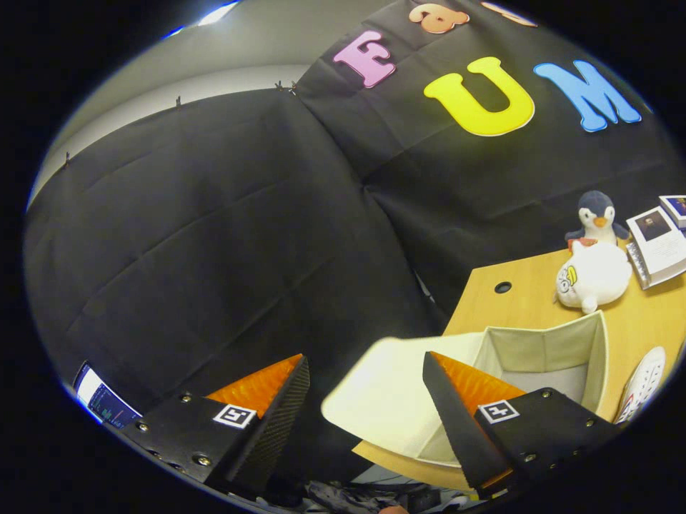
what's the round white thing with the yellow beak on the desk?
it's a plush toy that looks like a bird.
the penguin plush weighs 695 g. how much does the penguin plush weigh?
the penguin plush weighs 695 g.
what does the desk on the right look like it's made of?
it looks like it's made of light-coloured wood.
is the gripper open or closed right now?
the gripper is open, with a clear gap between its two fingers.
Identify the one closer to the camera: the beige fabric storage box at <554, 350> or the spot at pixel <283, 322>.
The beige fabric storage box at <554, 350> is closer to the camera.
